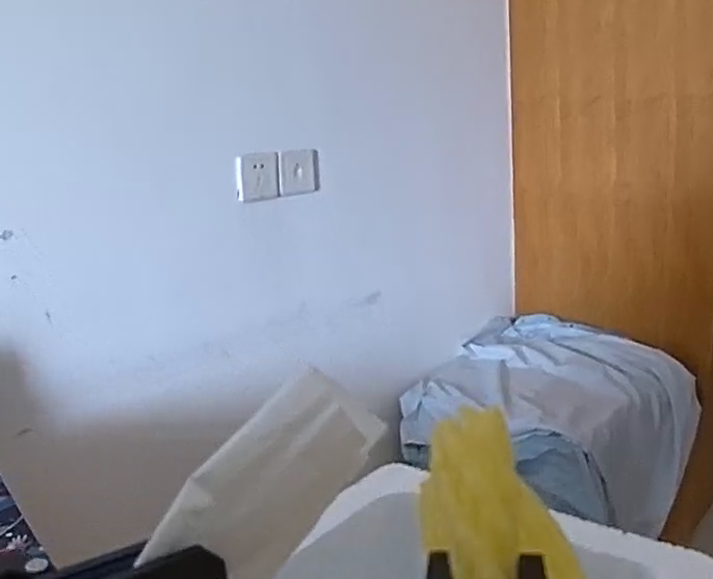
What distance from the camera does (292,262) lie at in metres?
1.248

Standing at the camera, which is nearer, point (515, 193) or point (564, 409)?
point (564, 409)

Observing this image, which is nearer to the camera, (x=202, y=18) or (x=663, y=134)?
(x=202, y=18)

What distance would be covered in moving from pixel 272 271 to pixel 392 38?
57.9cm

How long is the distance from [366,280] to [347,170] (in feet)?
0.788

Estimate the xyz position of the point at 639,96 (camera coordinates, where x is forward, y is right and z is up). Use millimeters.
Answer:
(1374, 646, 488)

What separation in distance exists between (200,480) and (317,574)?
0.126m

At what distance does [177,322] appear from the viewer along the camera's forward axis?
43.15 inches

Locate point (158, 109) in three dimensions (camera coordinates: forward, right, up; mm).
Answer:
(1023, -342, 311)

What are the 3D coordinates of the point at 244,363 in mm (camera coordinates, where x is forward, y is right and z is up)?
(1198, -214, -134)

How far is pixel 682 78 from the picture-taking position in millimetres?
1285

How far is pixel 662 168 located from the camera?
1371 millimetres

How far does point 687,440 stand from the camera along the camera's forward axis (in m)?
1.339

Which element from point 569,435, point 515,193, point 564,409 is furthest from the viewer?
point 515,193

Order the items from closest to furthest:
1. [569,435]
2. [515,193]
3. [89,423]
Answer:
[89,423] → [569,435] → [515,193]

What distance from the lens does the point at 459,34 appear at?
1.476 m

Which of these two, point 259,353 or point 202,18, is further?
point 259,353

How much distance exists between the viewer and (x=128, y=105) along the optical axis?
38.88 inches

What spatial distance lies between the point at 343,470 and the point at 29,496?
3.168 feet

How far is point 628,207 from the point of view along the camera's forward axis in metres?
1.460

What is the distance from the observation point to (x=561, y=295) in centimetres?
165.6

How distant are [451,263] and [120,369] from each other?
0.850 m

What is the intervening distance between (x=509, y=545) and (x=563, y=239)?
1.604 metres
